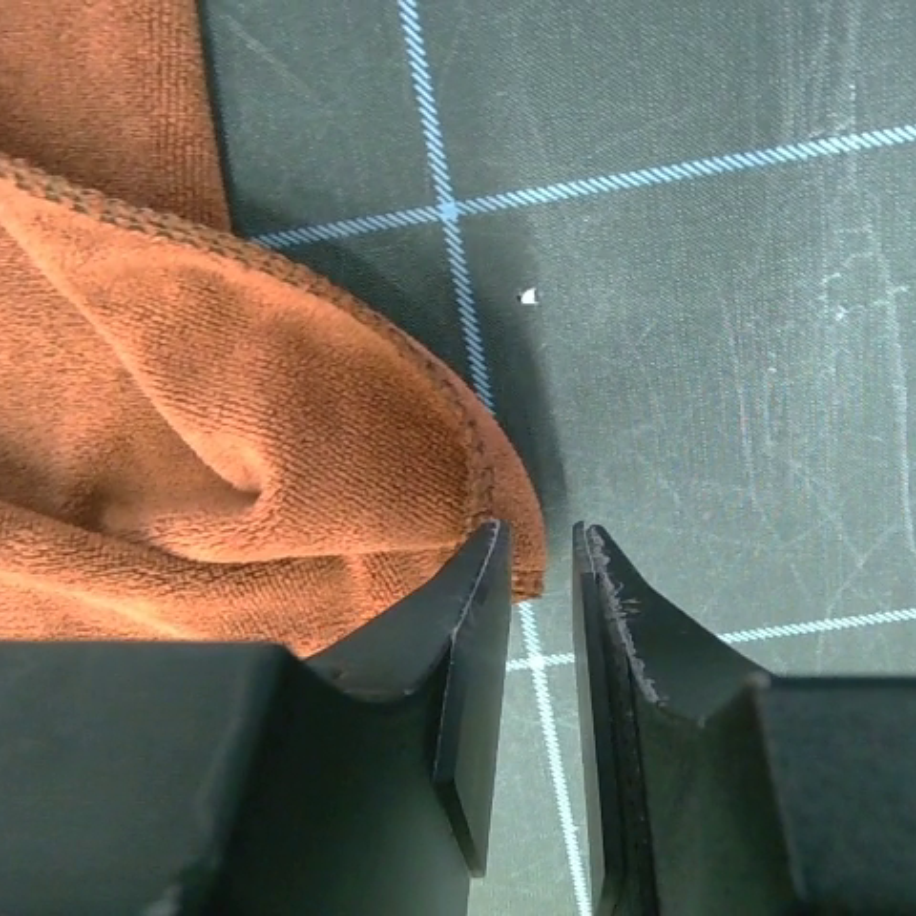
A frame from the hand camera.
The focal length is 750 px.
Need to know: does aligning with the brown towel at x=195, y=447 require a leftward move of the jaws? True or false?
True

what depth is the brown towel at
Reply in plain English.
The brown towel sits about 15.2 centimetres away.

